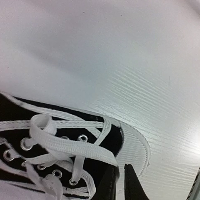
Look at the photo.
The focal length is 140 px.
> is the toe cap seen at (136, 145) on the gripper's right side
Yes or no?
yes
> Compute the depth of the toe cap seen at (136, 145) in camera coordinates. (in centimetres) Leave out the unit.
13.5
